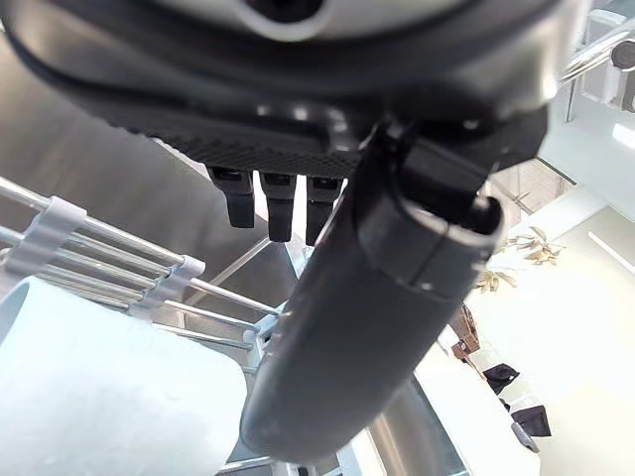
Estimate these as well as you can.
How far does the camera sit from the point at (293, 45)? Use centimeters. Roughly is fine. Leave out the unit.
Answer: 4
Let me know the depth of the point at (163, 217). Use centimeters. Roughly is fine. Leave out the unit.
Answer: 33
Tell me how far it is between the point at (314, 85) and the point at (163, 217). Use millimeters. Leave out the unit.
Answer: 337
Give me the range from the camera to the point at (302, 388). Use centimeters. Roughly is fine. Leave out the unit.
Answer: 7
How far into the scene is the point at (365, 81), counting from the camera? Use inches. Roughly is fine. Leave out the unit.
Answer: 2
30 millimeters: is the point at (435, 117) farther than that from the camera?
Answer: yes
